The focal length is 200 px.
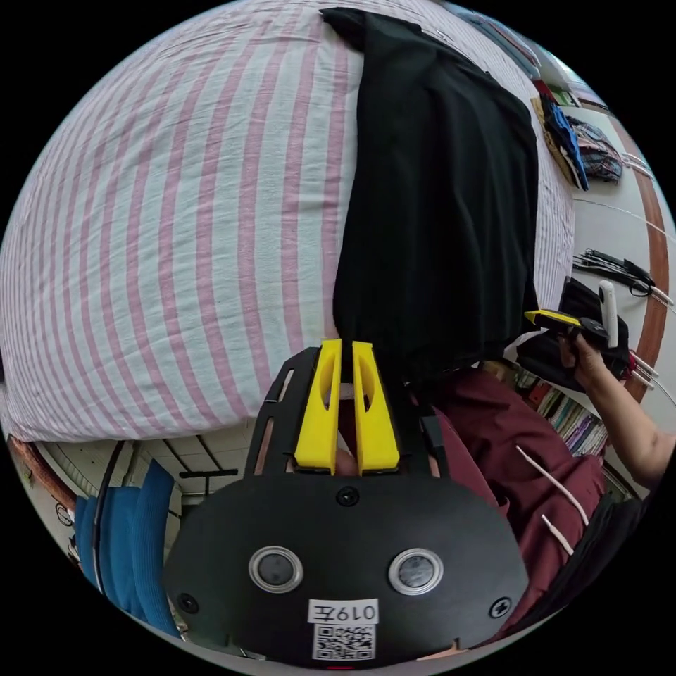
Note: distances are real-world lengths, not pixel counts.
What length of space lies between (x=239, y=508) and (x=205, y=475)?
161.0cm

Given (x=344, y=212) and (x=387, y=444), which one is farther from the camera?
(x=344, y=212)

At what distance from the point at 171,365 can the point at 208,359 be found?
0.042 m

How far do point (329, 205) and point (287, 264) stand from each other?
0.232 feet

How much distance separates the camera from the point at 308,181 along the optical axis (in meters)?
0.147

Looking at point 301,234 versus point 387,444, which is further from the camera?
point 301,234

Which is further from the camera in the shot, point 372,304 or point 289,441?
point 372,304

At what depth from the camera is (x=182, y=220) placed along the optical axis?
4.64 inches

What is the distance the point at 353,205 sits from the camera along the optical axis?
16.9 centimetres

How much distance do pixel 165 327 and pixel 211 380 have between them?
0.231 ft

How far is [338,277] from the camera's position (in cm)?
19.1

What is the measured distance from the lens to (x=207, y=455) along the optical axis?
0.976m

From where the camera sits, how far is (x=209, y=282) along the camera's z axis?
14.6cm

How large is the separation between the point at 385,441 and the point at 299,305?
0.152 m

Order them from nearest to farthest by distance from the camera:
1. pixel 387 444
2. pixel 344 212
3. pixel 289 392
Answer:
pixel 387 444, pixel 289 392, pixel 344 212

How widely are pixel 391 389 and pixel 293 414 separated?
0.045 metres

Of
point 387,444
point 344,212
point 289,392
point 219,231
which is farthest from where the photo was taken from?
point 344,212

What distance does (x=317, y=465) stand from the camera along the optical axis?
0.061m

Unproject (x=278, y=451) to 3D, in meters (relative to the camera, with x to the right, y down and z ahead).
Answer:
(-0.023, 0.039, 0.063)

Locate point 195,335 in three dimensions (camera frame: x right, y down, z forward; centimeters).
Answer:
(-13.6, -0.8, 15.5)

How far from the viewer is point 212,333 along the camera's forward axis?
6.35 inches

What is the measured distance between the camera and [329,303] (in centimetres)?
19.9

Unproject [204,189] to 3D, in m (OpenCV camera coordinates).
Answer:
(-0.118, -0.133, 0.115)
